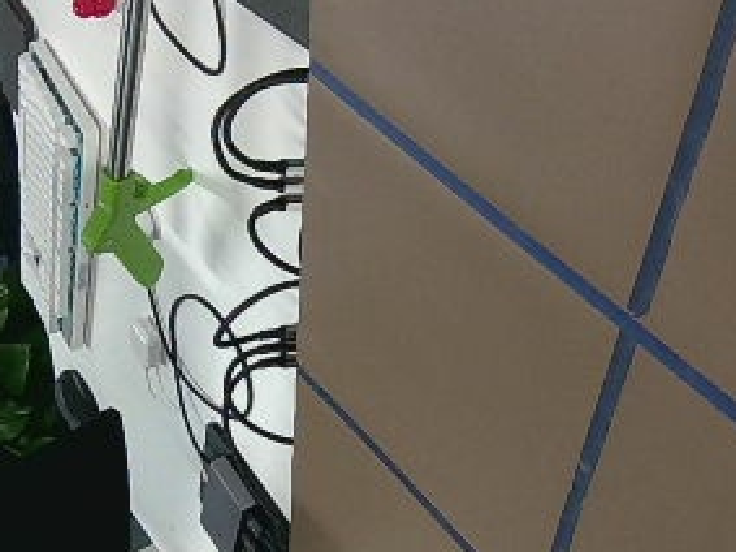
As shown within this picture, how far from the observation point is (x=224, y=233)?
102.7 centimetres

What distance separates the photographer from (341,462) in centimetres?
82.7

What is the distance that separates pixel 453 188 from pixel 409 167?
3.4 centimetres

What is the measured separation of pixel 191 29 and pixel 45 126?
1.116ft

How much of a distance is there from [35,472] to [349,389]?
33.9cm

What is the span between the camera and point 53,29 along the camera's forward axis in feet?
3.85

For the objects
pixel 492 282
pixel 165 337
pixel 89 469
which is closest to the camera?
pixel 492 282

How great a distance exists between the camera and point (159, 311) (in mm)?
1228

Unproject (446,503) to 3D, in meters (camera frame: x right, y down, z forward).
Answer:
(0.047, 0.137, 0.728)

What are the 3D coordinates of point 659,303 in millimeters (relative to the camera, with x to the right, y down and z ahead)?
(119, 12, 512)

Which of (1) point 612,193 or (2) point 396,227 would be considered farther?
(2) point 396,227

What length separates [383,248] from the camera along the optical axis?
67.4 centimetres

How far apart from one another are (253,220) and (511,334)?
0.27 m

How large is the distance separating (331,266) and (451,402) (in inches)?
4.54

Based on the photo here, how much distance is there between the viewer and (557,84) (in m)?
0.51

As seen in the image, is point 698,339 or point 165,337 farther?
point 165,337

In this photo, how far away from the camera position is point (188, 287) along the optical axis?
3.747 feet

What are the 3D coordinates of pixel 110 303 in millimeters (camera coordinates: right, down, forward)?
(-292, 31, 1357)

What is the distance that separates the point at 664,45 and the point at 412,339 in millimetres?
270

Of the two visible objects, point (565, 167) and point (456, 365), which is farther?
point (456, 365)

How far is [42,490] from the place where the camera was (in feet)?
3.26

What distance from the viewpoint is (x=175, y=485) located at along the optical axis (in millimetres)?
1411

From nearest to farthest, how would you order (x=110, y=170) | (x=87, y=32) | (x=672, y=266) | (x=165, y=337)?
(x=672, y=266)
(x=110, y=170)
(x=87, y=32)
(x=165, y=337)
